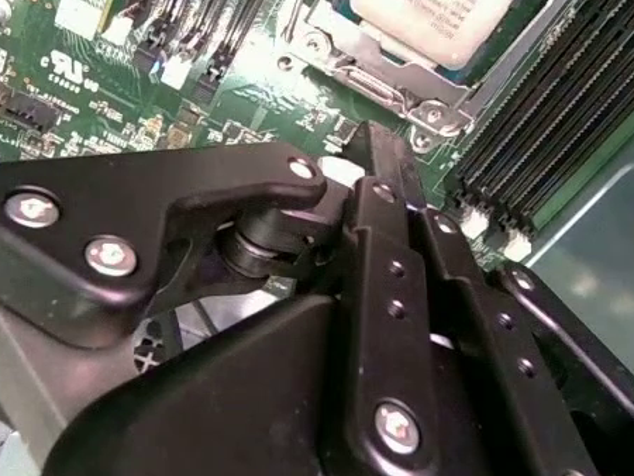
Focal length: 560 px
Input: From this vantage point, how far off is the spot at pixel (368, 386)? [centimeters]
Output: 6.8 cm
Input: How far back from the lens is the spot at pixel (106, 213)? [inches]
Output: 3.1 in
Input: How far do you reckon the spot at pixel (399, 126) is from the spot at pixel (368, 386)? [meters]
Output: 0.143 m
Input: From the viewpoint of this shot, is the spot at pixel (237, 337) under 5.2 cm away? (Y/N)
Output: N
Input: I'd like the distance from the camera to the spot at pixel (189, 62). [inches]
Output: 6.8 in
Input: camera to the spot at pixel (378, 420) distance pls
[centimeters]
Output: 6.4 cm
